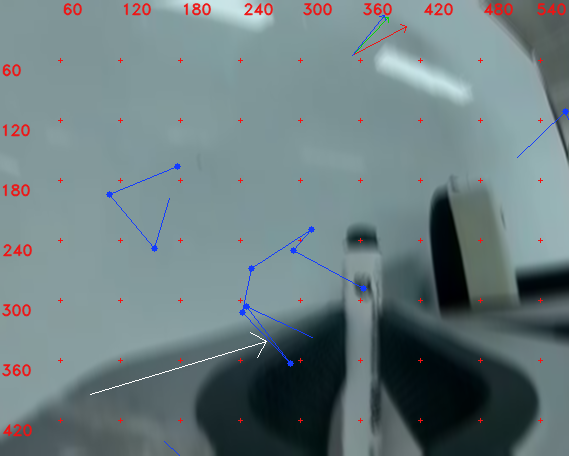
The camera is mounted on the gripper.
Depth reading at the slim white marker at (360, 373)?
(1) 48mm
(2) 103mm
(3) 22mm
(2) 103mm
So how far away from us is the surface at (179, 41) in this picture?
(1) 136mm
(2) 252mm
(1) 136mm
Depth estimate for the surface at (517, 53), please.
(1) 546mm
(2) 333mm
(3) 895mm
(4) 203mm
(2) 333mm
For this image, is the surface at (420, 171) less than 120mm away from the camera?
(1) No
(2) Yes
(1) No
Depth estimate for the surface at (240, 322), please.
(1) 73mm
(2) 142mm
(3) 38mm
(2) 142mm
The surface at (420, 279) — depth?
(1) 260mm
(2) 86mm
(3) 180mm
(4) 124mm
(3) 180mm
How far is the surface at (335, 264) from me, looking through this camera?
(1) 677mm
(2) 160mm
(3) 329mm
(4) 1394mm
(2) 160mm
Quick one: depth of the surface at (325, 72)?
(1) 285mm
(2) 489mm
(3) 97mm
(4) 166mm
(4) 166mm
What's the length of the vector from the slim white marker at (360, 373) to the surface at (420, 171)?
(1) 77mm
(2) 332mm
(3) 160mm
(3) 160mm
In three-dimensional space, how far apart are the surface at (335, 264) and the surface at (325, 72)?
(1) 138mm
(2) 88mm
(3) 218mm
(1) 138mm
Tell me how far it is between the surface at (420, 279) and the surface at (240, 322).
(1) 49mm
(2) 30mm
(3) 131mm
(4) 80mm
(3) 131mm
